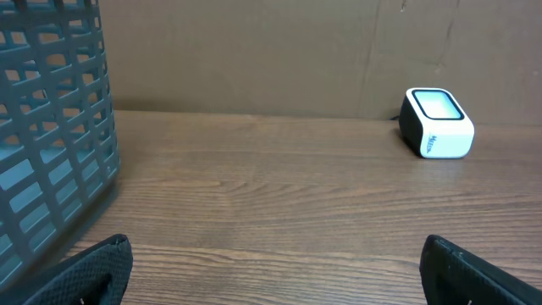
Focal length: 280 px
Operator: Give the lateral move that would center the gripper on the large grey plastic basket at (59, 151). Answer in cm. Tell me briefly.
Robot: Best guess: 20.1 cm to the left.
Operator: How far ahead, along the approach direction, is the large grey plastic basket from the gripper fingers, in cm? Answer in a sentence.
Robot: That'd be 16.1 cm.
